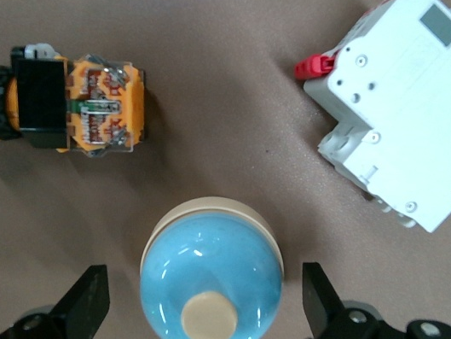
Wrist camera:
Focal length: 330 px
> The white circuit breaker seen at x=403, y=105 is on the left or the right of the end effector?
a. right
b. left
a
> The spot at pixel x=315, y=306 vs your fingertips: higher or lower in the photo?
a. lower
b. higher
a
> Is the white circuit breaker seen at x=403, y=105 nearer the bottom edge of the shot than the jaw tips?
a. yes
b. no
b
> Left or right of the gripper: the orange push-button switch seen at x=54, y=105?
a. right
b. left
b
